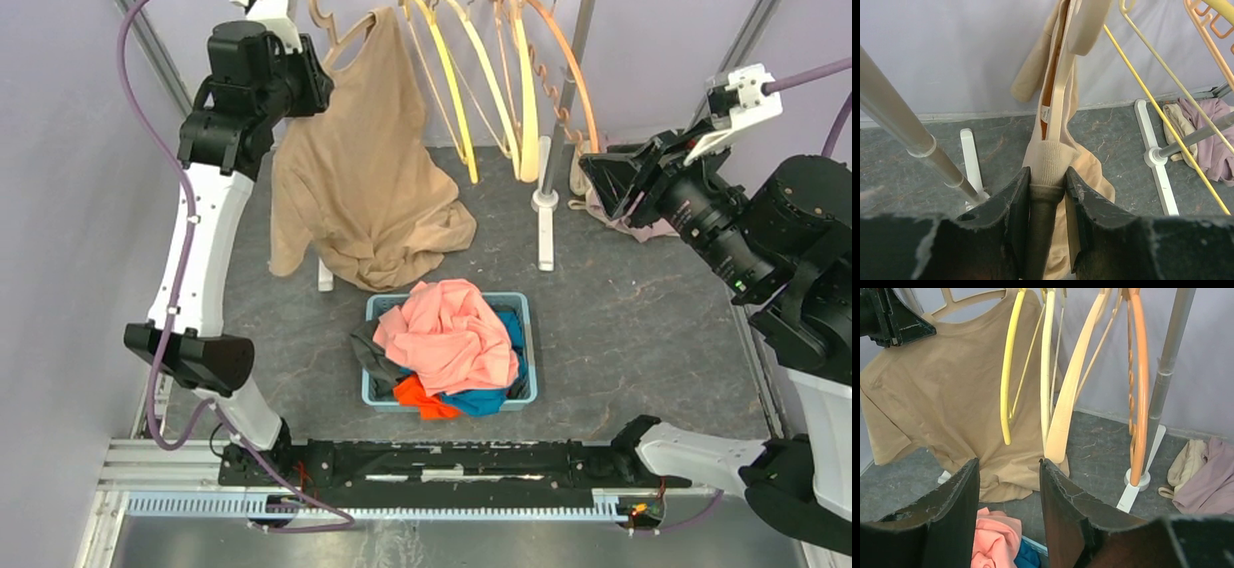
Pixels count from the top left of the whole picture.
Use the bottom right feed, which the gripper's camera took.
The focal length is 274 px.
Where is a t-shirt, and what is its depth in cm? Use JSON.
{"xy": [942, 386], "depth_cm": 55.9}
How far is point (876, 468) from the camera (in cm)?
86.4
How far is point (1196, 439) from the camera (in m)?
0.717
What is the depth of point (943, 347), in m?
0.526
